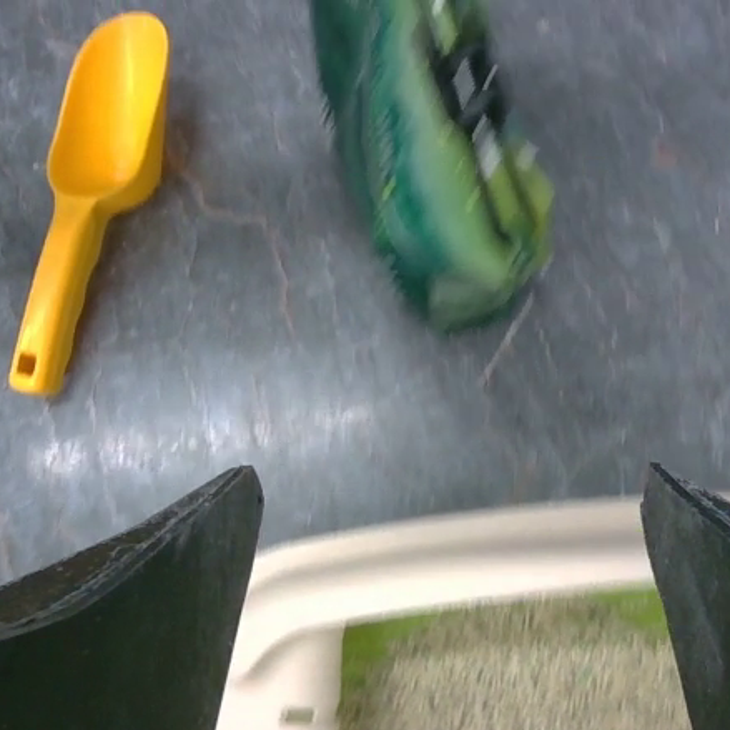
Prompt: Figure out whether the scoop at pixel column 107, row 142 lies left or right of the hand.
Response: left

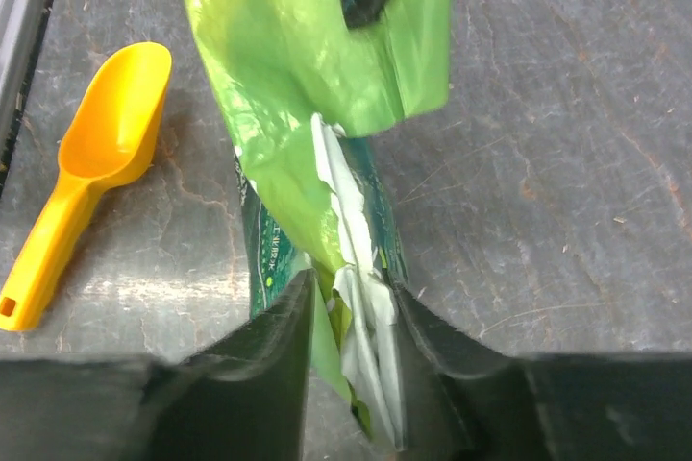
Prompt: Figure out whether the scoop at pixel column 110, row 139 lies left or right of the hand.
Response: left

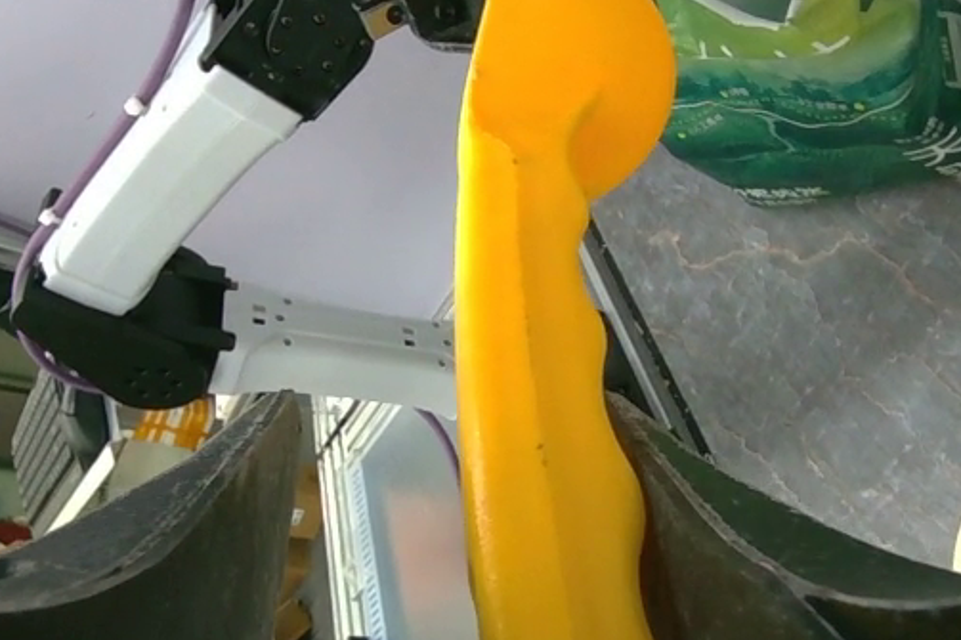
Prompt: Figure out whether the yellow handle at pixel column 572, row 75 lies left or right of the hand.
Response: right

